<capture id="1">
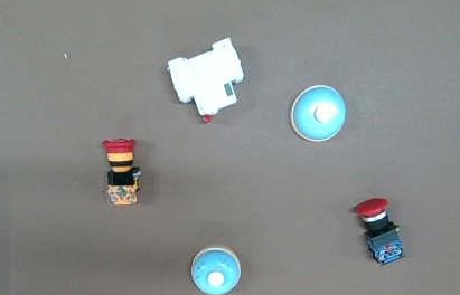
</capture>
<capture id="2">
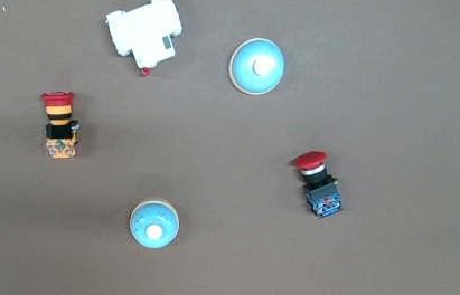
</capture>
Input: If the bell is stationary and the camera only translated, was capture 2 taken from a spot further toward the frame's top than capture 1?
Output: No
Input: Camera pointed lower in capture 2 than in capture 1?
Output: Yes
